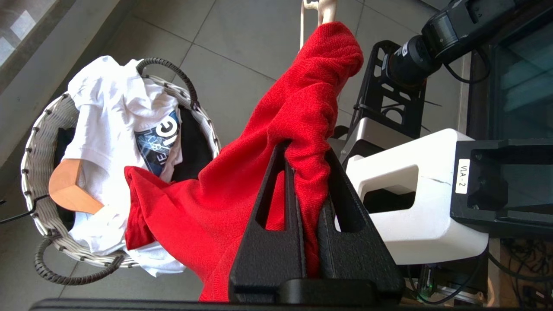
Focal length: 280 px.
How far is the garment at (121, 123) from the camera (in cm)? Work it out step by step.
True size ≈ 32.2 cm
Edge pixels: (119, 65), (125, 229)
Size in the image = √((125 − 119)² + (229 − 65)²) = 164 px
Depth = focal length × true size ÷ size in the image = 280 × 32.2 ÷ 164 = 55.0 cm
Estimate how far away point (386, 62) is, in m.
0.624
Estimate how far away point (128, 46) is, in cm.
94.9
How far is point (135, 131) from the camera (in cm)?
56.8
